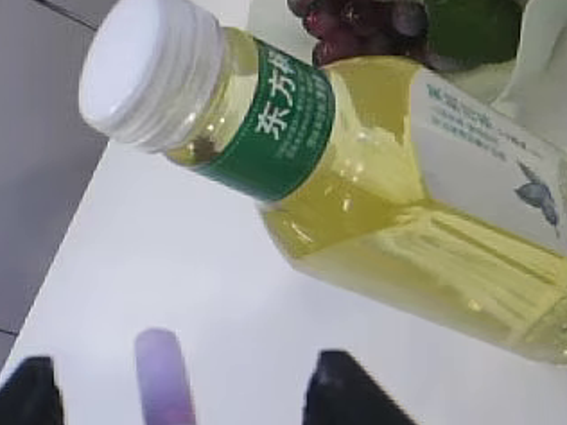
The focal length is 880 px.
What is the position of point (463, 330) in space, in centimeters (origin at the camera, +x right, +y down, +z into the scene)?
(6.0, 4.0, 30.6)

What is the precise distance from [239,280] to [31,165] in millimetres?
639

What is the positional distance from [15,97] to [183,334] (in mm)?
595

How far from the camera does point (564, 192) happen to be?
0.927 feet

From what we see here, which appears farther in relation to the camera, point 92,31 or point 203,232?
point 92,31

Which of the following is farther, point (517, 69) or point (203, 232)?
point (203, 232)

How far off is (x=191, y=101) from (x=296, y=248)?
63mm

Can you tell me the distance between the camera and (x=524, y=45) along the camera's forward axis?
33.1 centimetres

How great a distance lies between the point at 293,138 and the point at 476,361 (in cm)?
17.1

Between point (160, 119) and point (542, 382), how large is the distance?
19.5 cm

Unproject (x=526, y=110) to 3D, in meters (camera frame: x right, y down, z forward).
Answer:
(0.102, -0.043, 0.387)

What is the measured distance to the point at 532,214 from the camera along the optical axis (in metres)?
0.267

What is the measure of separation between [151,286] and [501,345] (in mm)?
317

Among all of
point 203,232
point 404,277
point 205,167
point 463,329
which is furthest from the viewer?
point 203,232

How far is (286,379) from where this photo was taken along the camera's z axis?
450 mm

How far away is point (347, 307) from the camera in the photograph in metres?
0.432

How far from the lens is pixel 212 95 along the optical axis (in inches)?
8.62

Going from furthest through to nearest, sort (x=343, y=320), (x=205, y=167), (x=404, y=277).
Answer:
(x=343, y=320)
(x=404, y=277)
(x=205, y=167)

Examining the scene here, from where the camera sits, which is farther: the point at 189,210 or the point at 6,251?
the point at 6,251

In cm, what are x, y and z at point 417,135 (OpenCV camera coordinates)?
(3.6, -2.1, 24.6)

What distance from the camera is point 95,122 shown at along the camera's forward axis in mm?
219

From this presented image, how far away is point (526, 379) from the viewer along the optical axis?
0.345 m

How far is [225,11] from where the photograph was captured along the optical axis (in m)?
0.632
